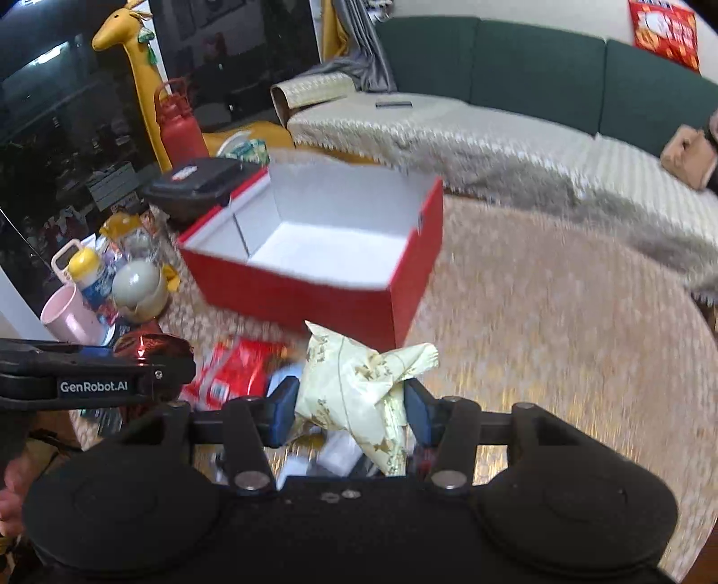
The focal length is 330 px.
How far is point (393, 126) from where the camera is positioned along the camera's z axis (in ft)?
3.575

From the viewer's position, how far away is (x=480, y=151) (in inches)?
35.48

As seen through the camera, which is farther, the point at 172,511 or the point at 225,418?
the point at 225,418

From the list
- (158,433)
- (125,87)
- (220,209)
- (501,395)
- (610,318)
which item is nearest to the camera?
(158,433)

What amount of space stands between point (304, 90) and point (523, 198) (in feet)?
3.751

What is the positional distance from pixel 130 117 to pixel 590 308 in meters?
2.433

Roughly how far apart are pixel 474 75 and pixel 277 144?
0.994 m

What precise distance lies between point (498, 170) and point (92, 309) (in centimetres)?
107.6

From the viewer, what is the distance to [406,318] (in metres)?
0.341

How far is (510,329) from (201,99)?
7.054 feet

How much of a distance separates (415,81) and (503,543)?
1851 mm

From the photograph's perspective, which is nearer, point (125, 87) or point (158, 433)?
point (158, 433)

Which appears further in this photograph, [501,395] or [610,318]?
[610,318]

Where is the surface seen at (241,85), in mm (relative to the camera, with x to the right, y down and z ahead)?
(-694, -1382, 1689)

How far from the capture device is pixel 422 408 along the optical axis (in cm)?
10.6

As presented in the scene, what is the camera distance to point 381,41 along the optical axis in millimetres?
1386

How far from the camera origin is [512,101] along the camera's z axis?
117.3 cm

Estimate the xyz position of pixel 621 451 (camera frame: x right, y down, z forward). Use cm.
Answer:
(26.0, 14.1, 22.1)

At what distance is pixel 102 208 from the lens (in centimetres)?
201.7

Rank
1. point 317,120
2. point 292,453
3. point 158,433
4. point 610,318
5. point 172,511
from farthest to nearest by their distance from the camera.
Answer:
point 317,120
point 610,318
point 292,453
point 158,433
point 172,511

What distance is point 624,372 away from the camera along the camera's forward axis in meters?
0.276

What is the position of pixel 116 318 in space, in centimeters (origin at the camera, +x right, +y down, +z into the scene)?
(-37.3, 2.0, 43.6)

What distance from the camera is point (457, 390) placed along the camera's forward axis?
306 millimetres
